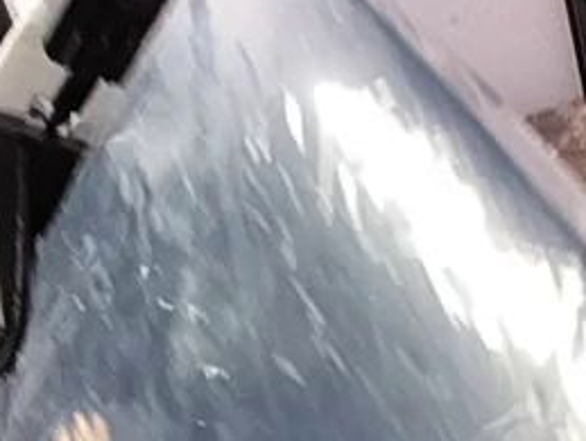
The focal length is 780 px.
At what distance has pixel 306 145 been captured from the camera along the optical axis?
0.093 meters

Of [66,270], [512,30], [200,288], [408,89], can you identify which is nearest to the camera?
[408,89]

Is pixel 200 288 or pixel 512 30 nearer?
pixel 200 288

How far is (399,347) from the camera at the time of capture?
2.83 inches

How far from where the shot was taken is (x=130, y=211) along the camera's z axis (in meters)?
0.131

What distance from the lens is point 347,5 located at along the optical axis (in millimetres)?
98

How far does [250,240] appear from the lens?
0.097 m

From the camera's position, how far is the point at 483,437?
2.43 inches

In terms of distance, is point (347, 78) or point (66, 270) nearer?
point (347, 78)

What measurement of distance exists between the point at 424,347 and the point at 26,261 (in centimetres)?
13.2

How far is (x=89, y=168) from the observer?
6.05 inches

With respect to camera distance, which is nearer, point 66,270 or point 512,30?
point 66,270

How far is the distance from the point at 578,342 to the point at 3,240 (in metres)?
0.156

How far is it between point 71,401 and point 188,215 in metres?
0.044

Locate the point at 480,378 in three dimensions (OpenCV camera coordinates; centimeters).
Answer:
(1.6, 1.3, 6.4)

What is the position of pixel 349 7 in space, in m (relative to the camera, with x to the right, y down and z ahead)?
(0.007, -0.027, 0.097)

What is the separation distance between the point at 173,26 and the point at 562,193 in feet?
0.291

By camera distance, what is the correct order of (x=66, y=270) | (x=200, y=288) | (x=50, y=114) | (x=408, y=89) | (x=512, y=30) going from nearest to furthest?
1. (x=408, y=89)
2. (x=200, y=288)
3. (x=66, y=270)
4. (x=50, y=114)
5. (x=512, y=30)

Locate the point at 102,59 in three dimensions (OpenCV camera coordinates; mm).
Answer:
(-56, -48, 224)

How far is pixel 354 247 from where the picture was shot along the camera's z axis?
8.1cm

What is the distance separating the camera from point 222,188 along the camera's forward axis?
0.106 metres

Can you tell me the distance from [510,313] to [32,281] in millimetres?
132

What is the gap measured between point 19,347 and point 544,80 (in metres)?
0.803
